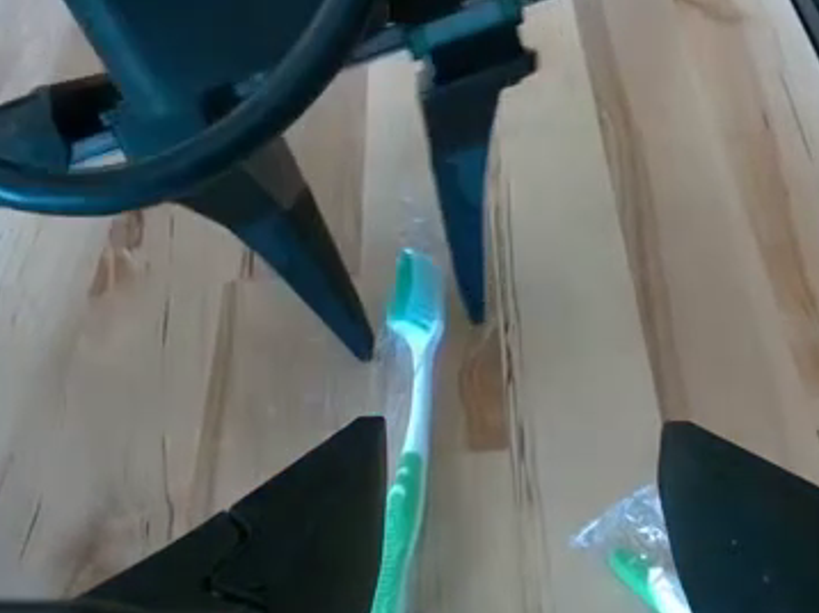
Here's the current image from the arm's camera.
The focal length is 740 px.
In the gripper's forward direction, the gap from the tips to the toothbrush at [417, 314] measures 11.3 centimeters.
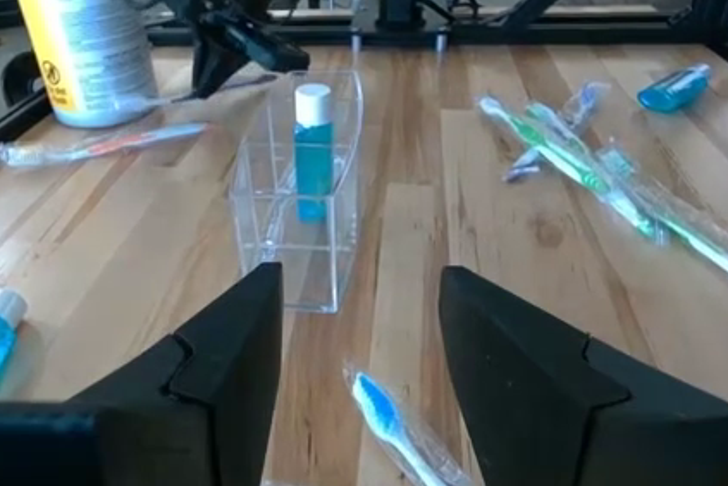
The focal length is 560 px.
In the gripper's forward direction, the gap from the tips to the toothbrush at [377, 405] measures 10.5 centimeters.
